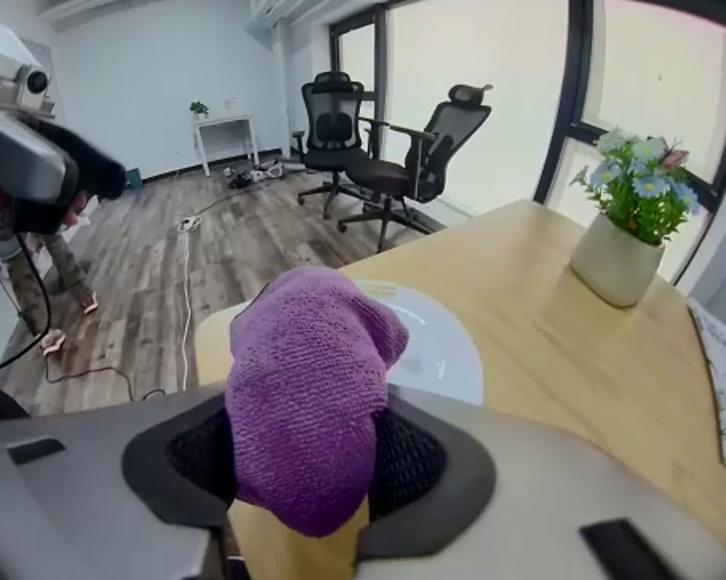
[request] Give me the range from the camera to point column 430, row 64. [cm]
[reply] 149.9
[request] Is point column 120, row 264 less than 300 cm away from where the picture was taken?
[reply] yes
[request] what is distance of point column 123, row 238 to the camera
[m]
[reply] 1.451
